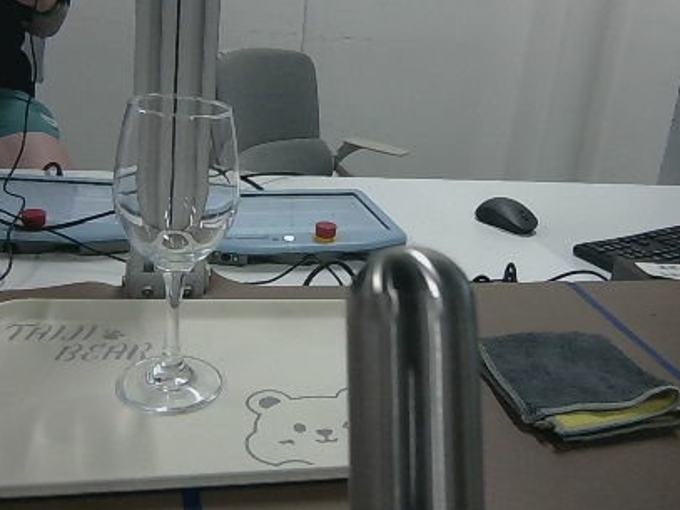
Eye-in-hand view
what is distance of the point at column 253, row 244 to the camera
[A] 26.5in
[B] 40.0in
B
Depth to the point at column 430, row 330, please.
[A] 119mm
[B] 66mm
A
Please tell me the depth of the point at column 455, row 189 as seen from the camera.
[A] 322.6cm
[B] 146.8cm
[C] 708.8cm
B
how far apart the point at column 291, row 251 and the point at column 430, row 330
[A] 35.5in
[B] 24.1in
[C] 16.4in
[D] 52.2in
A
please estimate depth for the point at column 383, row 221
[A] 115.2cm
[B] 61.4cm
A
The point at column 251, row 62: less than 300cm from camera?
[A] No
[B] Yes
B
